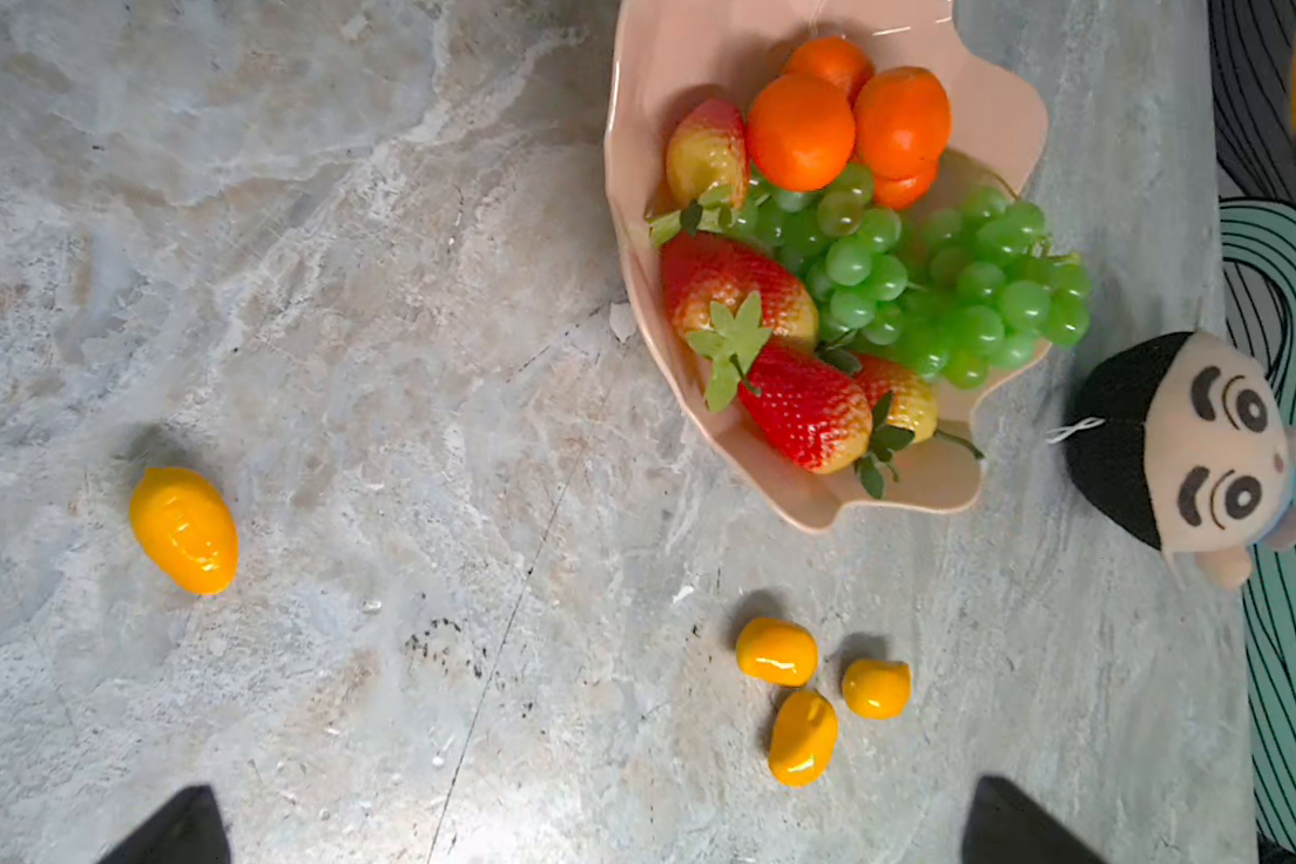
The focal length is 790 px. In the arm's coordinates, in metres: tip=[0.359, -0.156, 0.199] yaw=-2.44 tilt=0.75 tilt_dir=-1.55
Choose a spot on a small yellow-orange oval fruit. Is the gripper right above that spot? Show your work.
Small yellow-orange oval fruit: at (181, 519)
Going straight down, the gripper lands at: (302, 576)
Offset right in the image: about -0.037 m
Offset up in the image: about 0.021 m
Image right, in the arm's axes = (cos(yaw), sin(yaw)) = (cos(-2.44), sin(-2.44)) = (-0.764, -0.645)
Image up, in the arm's axes = (-sin(yaw), cos(yaw)) = (0.645, -0.764)
Move = offset right * image right + offset up * image up = -0.037 * (-0.764, -0.645) + 0.021 * (0.645, -0.764) = (0.042, 0.008) m
Goal = tip + move = (0.359, -0.156) + (0.042, 0.008) = (0.401, -0.148) m
Distance to move = sqrt(0.042^2 + 0.008^2) = 0.043 m
Lined up (within 0.02 m)? 0.043 >= 0.02, so no
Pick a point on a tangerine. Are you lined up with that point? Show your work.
Tangerine: at (798, 114)
Going straight down, the gripper lands at: (302, 576)
Offset right in the image: about 0.168 m
Offset up in the image: about 0.160 m
Image right, in the arm's axes = (cos(yaw), sin(yaw)) = (cos(-2.44), sin(-2.44)) = (-0.764, -0.645)
Image up, in the arm's axes = (-sin(yaw), cos(yaw)) = (0.645, -0.764)
Move = offset right * image right + offset up * image up = 0.168 * (-0.764, -0.645) + 0.160 * (0.645, -0.764) = (-0.025, -0.231) m
Goal = tip + move = (0.359, -0.156) + (-0.025, -0.231) = (0.334, -0.387) m
Distance to move = sqrt((-0.025)^2 + (-0.231)^2) = 0.232 m
Lined up (within 0.02 m)? 0.232 >= 0.02, so no
